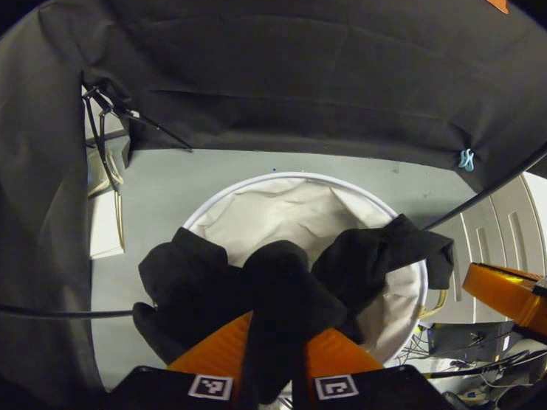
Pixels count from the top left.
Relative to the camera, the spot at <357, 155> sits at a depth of 96.8 centimetres.
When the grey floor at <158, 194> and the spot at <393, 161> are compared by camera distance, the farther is the spot at <393, 161>.
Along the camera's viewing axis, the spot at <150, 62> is 49.7 centimetres out.
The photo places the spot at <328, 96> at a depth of 67.3 centimetres.
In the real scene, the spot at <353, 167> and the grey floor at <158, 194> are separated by 81.2 centimetres, point to point.
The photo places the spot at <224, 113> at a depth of 73.5 centimetres.
